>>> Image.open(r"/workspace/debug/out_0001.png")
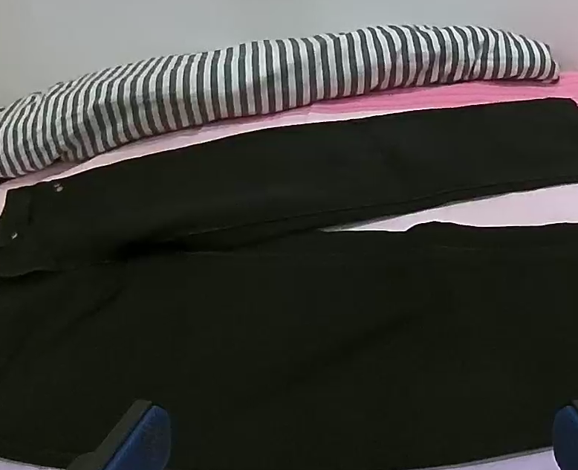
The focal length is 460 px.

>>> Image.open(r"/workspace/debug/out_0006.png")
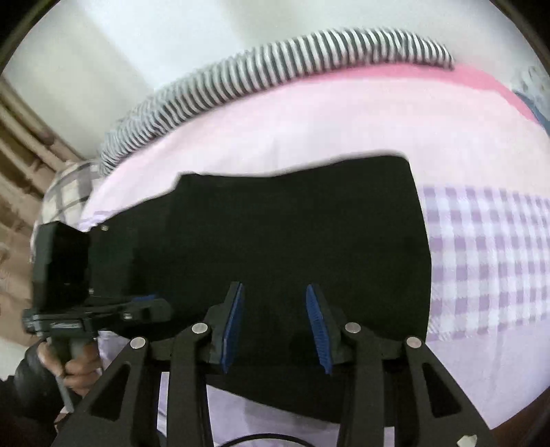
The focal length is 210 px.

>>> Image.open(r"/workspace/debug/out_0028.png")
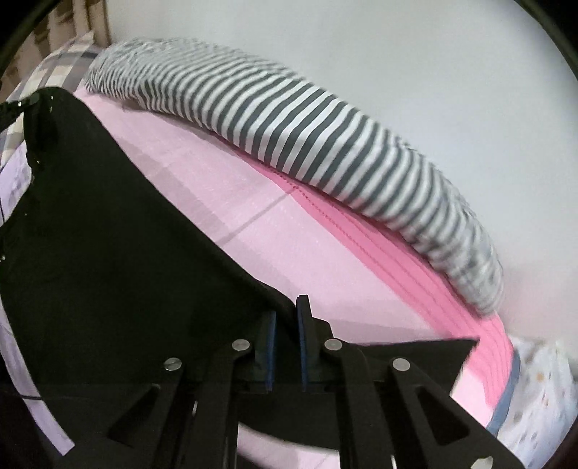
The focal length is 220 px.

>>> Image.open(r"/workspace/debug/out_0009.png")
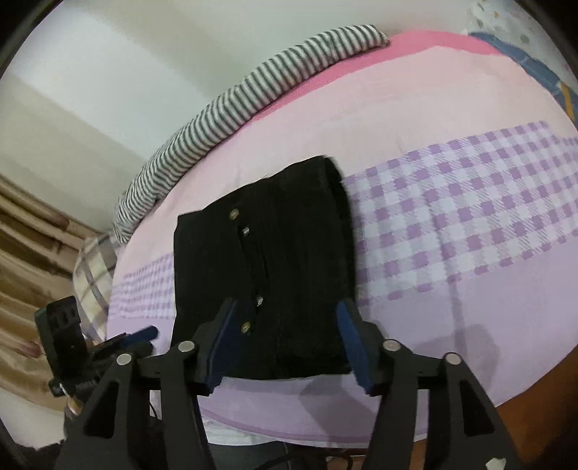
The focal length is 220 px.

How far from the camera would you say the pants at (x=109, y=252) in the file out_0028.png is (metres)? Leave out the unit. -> 0.168
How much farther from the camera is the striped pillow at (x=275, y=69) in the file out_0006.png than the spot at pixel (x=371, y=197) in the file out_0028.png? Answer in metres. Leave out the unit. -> 0.069
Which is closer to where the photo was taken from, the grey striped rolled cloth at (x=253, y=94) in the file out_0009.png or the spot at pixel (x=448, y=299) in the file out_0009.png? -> spot at pixel (x=448, y=299) in the file out_0009.png
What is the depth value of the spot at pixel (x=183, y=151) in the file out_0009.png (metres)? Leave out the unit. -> 0.449
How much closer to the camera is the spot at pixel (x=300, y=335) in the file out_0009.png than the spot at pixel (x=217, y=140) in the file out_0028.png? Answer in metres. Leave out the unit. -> 0.112
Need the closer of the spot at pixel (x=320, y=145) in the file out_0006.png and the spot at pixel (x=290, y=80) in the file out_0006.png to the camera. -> spot at pixel (x=320, y=145) in the file out_0006.png
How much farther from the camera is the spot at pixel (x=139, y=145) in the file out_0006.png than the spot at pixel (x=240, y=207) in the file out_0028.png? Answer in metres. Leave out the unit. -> 0.200
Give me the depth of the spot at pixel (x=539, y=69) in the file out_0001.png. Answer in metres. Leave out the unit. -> 0.540
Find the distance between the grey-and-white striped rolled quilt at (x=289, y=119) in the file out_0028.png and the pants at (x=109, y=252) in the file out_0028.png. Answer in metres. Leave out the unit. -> 0.235
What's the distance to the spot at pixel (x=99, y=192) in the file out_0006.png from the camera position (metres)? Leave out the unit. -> 0.500
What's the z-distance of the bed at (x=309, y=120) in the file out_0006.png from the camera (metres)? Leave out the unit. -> 0.258
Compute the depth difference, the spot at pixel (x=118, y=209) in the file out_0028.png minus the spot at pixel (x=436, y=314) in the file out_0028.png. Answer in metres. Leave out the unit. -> -0.039
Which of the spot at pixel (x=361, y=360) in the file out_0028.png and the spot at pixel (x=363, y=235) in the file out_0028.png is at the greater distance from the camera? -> spot at pixel (x=363, y=235) in the file out_0028.png
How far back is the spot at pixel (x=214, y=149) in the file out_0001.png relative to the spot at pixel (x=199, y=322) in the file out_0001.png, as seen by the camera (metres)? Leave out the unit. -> 0.198
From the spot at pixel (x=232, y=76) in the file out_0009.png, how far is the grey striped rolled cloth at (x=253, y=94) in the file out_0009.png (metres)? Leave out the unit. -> 0.154
